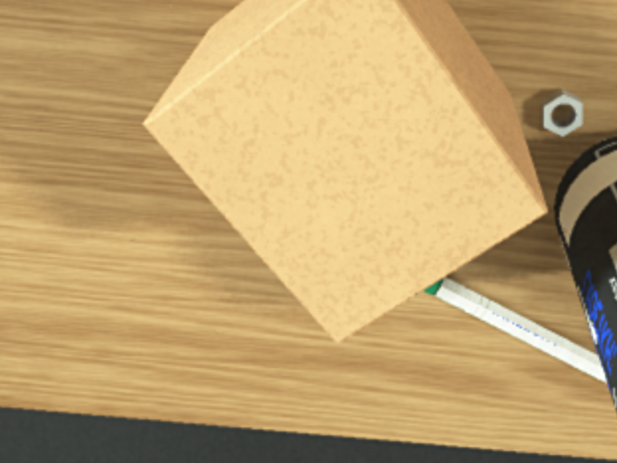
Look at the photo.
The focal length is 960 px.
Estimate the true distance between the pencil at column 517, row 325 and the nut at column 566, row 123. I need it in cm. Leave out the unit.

7.9

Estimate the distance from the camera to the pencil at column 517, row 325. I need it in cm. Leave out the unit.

36.1

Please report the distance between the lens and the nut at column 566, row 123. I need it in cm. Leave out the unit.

33.1

